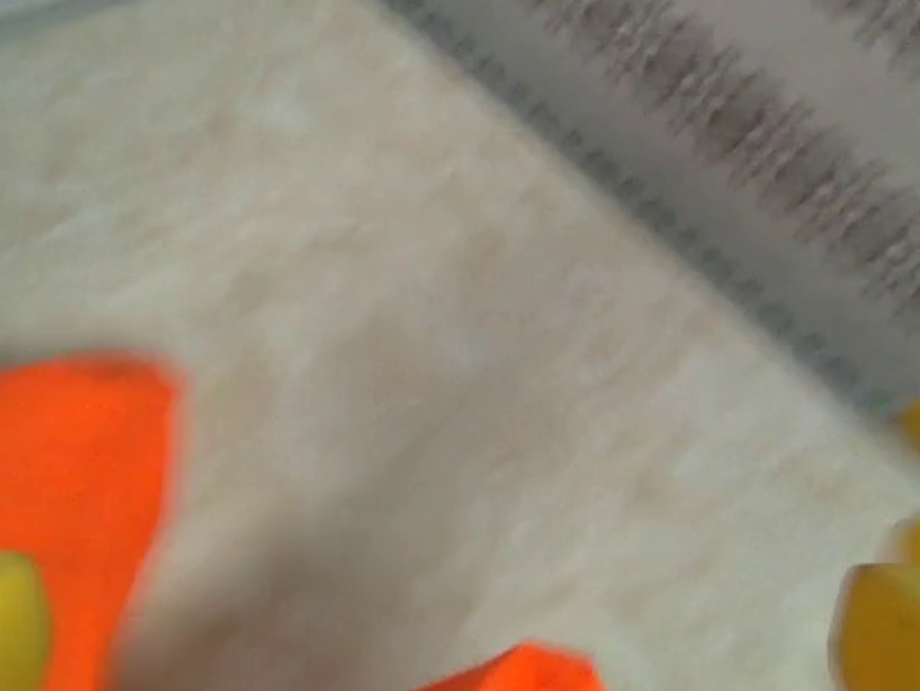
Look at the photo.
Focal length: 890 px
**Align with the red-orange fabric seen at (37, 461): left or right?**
left

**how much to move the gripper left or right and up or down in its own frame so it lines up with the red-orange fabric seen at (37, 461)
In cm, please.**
left by 16.6 centimeters / down by 15.3 centimeters

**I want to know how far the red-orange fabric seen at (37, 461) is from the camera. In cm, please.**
36.3 centimeters

